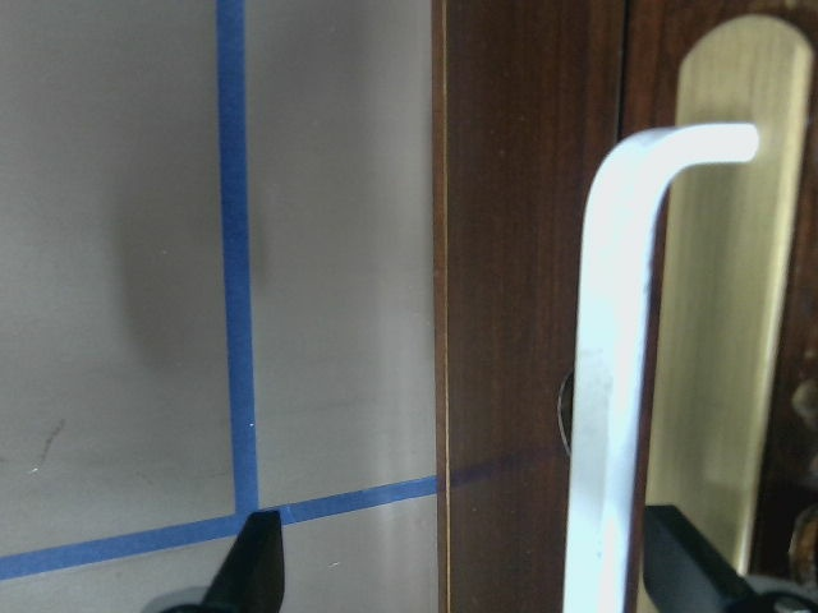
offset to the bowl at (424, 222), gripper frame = No bowl in this image
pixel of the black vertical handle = Can't see any black vertical handle
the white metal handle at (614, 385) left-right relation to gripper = Right
